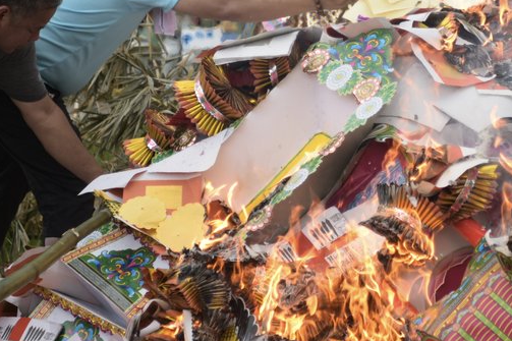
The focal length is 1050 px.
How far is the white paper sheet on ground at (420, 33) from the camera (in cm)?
341.4
